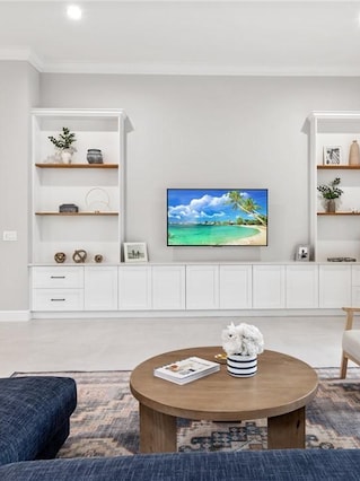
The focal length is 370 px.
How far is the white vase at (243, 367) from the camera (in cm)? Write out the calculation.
Edge pixels: (226, 366), (257, 366)
Physical size ≈ 15.3 cm
Size in pixels = 257 − 226 = 31 px
Depth = focal length × physical size ÷ size in pixels = 370 × 15.3 ÷ 31 = 182.6 cm
